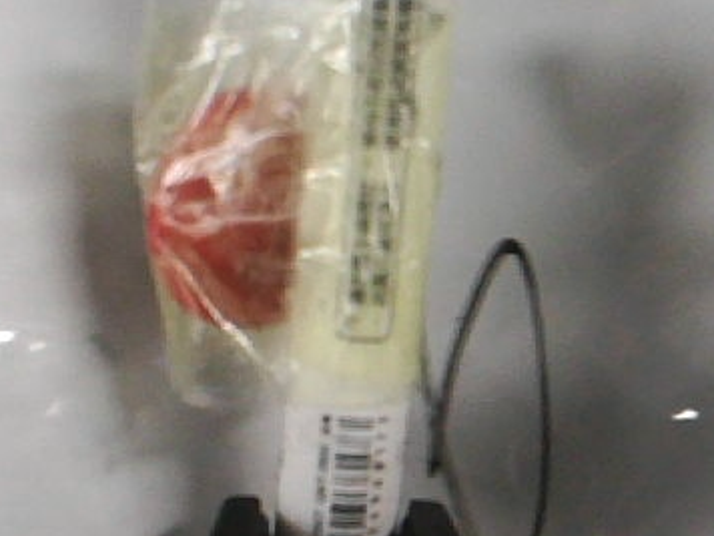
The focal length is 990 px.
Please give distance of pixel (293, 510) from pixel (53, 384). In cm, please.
3.3 centimeters
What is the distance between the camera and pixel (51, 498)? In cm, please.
11.6 centimeters
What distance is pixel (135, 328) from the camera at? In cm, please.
12.3 centimeters
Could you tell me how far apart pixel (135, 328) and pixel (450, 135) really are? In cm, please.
6.4 centimeters
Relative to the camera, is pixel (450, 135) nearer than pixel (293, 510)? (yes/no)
No
